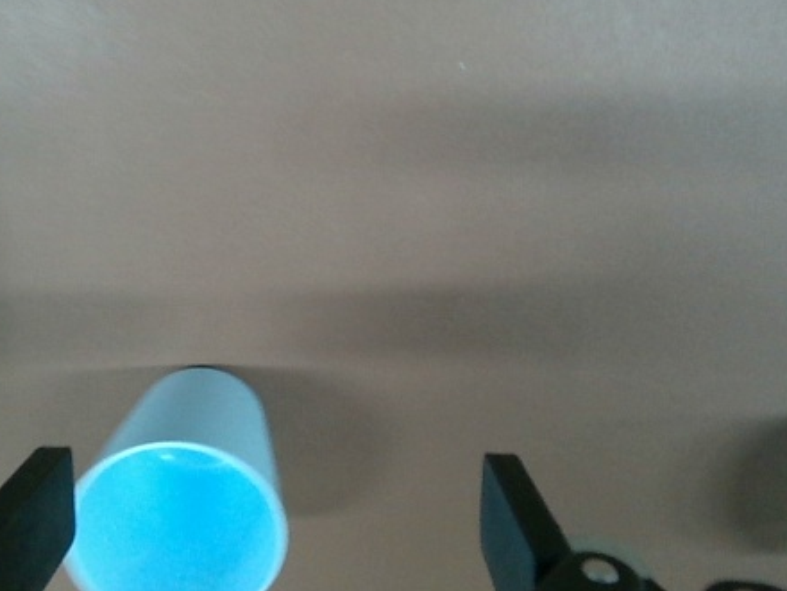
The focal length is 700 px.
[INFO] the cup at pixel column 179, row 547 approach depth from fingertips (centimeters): 11
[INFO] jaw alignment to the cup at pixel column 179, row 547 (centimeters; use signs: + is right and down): [-5, 8]
